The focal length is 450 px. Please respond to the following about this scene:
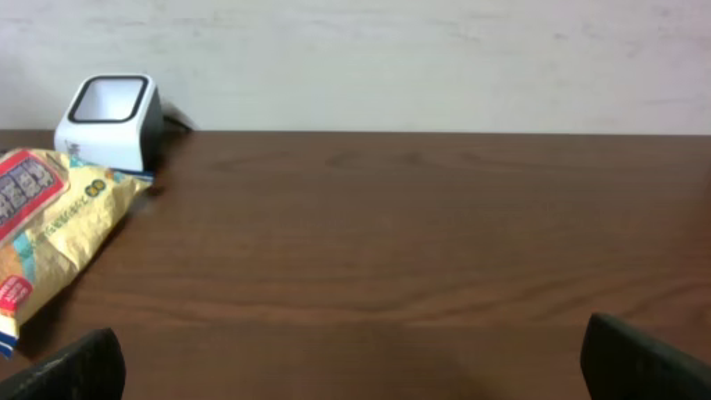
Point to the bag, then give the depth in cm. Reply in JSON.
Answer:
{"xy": [22, 229], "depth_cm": 31.2}

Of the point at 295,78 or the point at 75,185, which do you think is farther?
the point at 295,78

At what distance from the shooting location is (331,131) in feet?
1.950

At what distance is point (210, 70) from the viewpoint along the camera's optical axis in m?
0.548

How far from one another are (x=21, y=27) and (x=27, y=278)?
380 mm

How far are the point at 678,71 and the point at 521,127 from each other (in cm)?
19.8

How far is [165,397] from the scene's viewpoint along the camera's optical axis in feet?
0.852

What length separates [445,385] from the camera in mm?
273

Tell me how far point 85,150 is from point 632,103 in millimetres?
649

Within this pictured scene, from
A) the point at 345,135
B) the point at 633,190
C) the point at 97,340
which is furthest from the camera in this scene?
the point at 345,135

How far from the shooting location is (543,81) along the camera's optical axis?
569mm

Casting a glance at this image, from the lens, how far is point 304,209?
0.436 metres

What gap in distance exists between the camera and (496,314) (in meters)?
0.323

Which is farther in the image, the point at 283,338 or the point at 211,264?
the point at 211,264

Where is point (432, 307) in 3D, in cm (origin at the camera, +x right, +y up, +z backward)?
(5.5, -7.8, -32.7)

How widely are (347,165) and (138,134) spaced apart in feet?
0.727

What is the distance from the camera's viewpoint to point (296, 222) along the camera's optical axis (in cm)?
41.5

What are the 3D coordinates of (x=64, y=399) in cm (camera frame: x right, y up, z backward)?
(-4.9, -3.3, -7.3)
